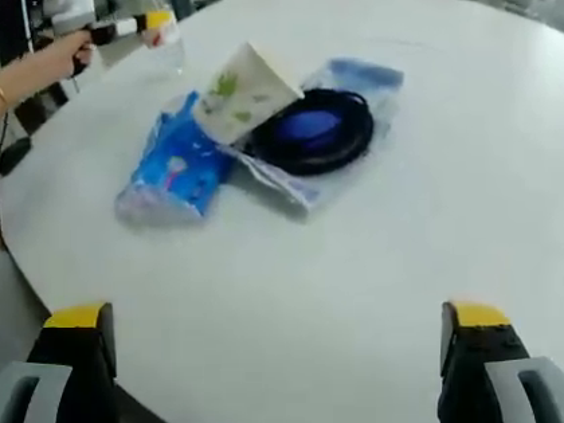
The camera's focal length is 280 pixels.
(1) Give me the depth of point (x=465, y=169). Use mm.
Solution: 219 millimetres.
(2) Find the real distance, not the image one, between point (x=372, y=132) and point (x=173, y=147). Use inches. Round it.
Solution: 7 inches.
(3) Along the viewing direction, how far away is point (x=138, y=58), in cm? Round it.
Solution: 55 centimetres.
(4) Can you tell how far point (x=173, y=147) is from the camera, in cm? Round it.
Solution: 25 centimetres.
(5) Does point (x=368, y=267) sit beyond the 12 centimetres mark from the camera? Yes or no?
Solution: Yes.
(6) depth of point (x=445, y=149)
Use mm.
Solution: 237 millimetres.
